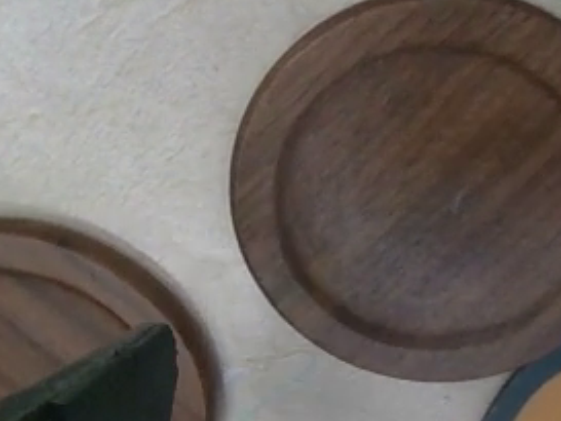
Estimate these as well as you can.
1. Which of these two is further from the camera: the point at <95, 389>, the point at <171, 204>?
the point at <171, 204>
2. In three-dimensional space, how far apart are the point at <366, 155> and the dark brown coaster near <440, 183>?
about 0.7 in
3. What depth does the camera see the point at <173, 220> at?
about 7.4 in
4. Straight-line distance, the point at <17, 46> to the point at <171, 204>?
about 1.7 in
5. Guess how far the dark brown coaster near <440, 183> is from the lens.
about 6.7 in
